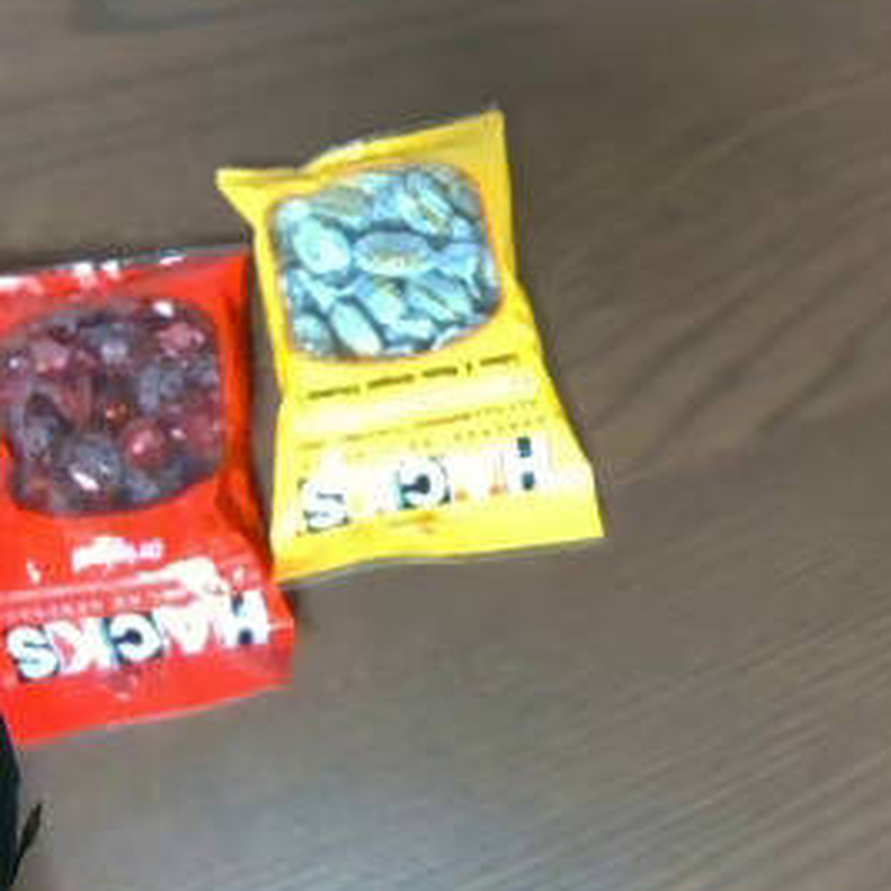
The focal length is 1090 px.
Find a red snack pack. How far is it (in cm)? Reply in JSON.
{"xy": [128, 612], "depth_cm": 36.4}
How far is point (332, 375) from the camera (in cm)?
37.9
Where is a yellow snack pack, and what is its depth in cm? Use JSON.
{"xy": [435, 468], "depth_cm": 37.8}
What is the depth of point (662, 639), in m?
0.387
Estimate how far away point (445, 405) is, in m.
0.379
